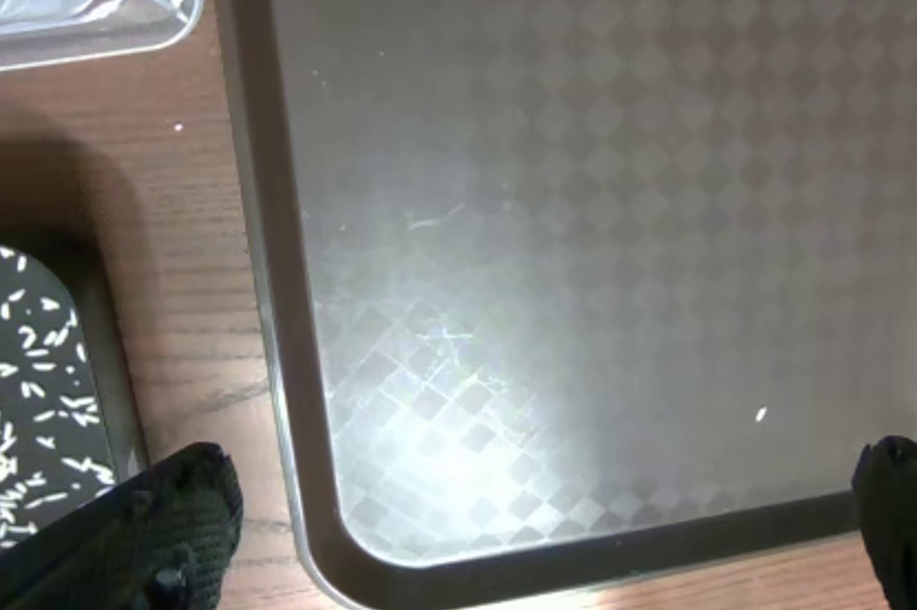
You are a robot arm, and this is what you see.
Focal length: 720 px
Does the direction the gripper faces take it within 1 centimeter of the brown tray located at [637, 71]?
no

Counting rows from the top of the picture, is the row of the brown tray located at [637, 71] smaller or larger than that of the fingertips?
smaller

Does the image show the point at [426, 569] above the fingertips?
no

